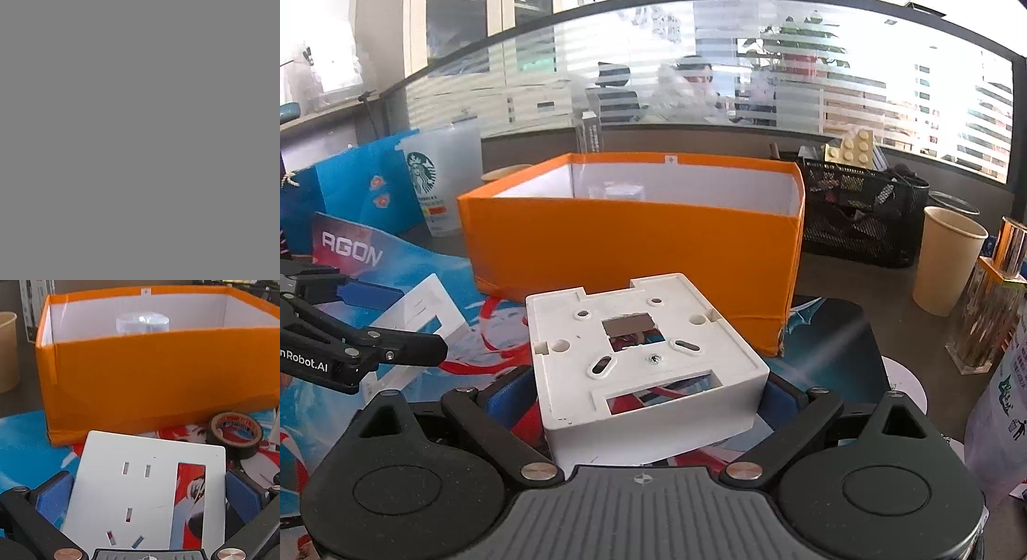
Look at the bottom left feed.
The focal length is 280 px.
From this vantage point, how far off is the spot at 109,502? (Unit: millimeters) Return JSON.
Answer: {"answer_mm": 139}
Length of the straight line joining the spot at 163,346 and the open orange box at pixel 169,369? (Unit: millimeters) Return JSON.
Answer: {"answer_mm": 22}
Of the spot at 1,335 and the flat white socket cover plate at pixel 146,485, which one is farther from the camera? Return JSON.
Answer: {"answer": "spot at 1,335"}
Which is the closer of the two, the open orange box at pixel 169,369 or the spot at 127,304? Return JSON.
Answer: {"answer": "open orange box at pixel 169,369"}
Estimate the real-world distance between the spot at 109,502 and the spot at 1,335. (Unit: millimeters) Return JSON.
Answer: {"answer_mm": 262}
